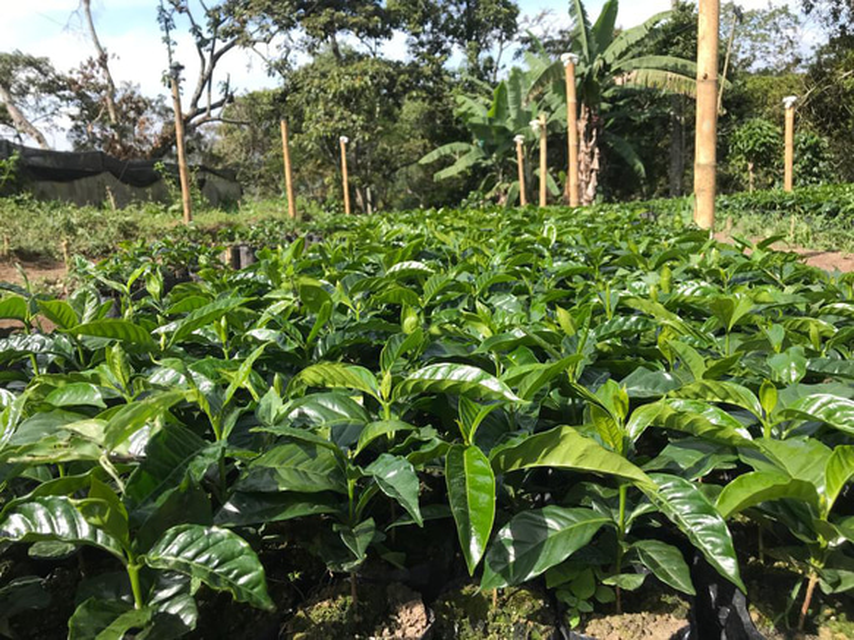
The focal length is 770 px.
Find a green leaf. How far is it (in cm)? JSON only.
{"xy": [567, 456], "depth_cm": 62.4}
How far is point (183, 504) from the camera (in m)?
0.623
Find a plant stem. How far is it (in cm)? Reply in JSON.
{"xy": [620, 545], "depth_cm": 65.0}
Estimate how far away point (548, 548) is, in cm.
63.1
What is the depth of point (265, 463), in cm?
63.8
